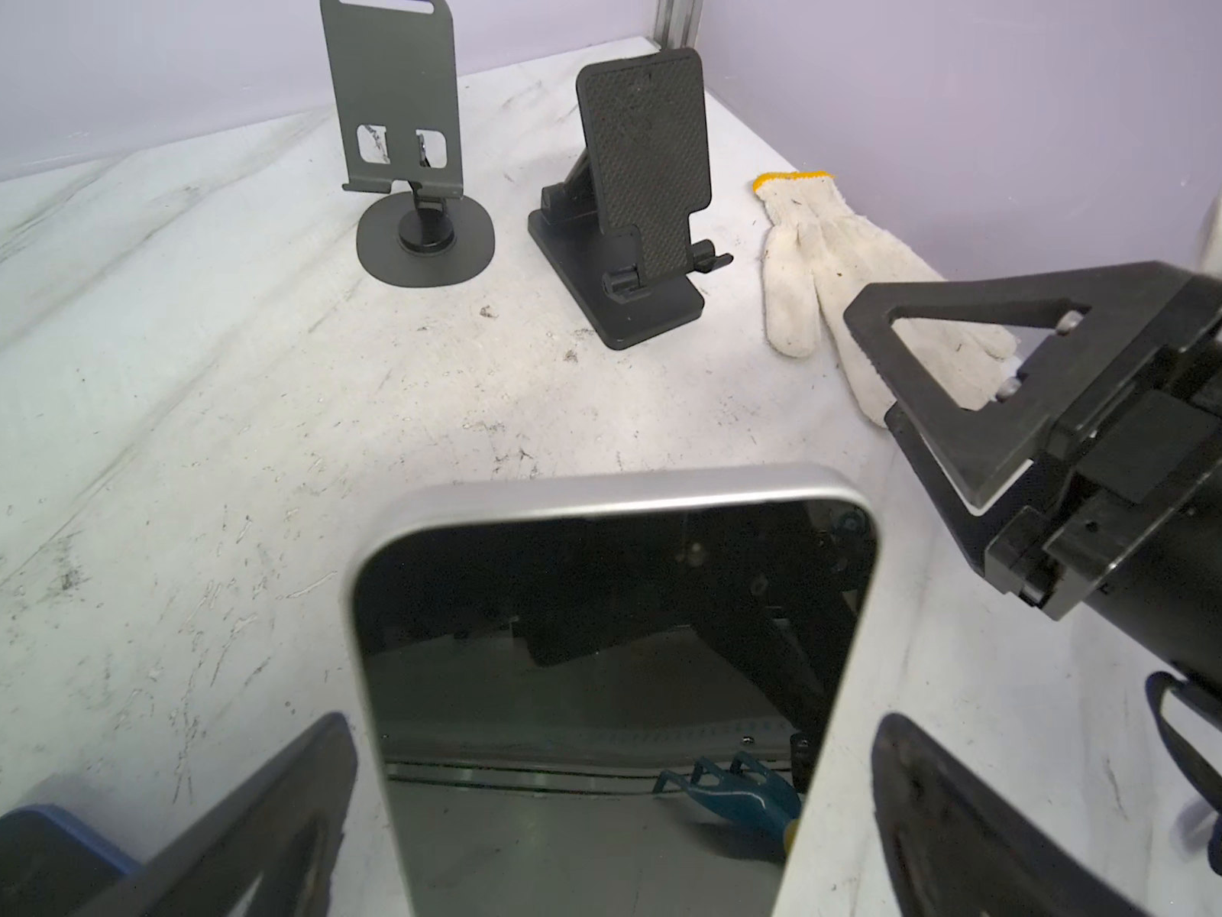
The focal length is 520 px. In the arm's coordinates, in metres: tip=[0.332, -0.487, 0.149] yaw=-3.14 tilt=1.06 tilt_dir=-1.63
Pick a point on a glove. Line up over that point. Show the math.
Glove: at (826, 253)
Going straight down, the gripper lands at: (574, 788)
Error right in the picture ≈ 0.159 m
Error up in the picture ≈ 0.292 m
Picture right, in the arm's axes = (cos(yaw), sin(yaw)) = (cos(-3.14), sin(-3.14)) = (-1.000, -0.002)
Picture up, in the arm's axes = (-sin(yaw), cos(yaw)) = (0.002, -1.000)
Move = error right * picture right + error up * picture up = 0.159 * (-1.000, -0.002) + 0.292 * (0.002, -1.000) = (-0.158, -0.292) m
Target = tip + move = (0.332, -0.487) + (-0.158, -0.292) = (0.174, -0.779) m
Distance to move = sqrt((-0.158)^2 + (-0.292)^2) = 0.332 m
Lined up to begin with (within 0.02 m)? 0.332 >= 0.02, so no
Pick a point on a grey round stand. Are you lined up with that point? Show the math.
Grey round stand: at (450, 265)
Going straight down, the gripper lands at: (574, 788)
Error right in the picture ≈ -0.088 m
Error up in the picture ≈ 0.254 m
Picture right, in the arm's axes = (cos(yaw), sin(yaw)) = (cos(-3.14), sin(-3.14)) = (-1.000, -0.002)
Picture up, in the arm's axes = (-sin(yaw), cos(yaw)) = (0.002, -1.000)
Move = error right * picture right + error up * picture up = -0.088 * (-1.000, -0.002) + 0.254 * (0.002, -1.000) = (0.089, -0.254) m
Target = tip + move = (0.332, -0.487) + (0.089, -0.254) = (0.421, -0.741) m
Distance to move = sqrt(0.089^2 + (-0.254)^2) = 0.269 m
Lined up (within 0.02 m)? 0.269 >= 0.02, so no
